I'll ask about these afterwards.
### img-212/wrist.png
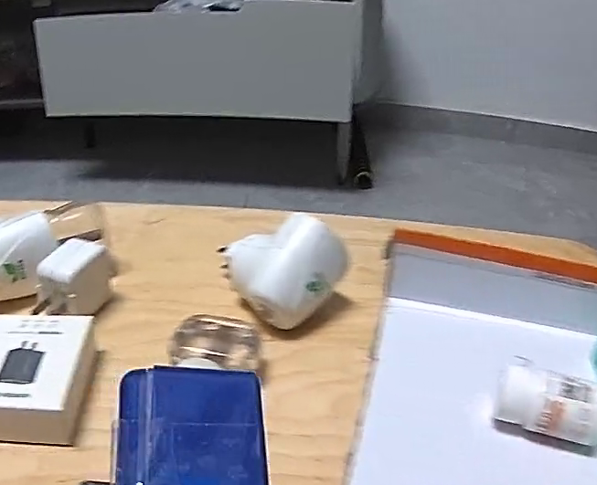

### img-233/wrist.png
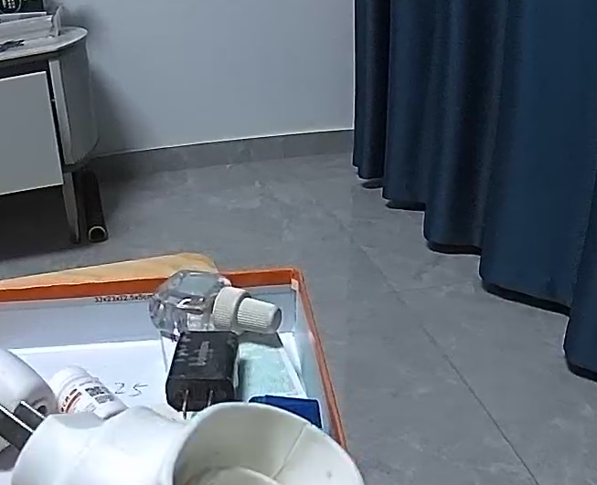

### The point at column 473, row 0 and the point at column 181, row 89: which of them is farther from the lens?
the point at column 181, row 89

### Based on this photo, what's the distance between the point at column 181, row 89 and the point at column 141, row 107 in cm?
around 10.8cm

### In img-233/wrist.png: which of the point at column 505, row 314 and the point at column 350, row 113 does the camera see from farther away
the point at column 350, row 113

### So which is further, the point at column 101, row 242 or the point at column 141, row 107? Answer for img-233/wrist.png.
the point at column 141, row 107

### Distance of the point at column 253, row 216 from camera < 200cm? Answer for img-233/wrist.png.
yes

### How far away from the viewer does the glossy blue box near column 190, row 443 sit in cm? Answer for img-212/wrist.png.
around 11.9cm

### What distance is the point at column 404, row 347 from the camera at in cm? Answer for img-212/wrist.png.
around 36.8cm

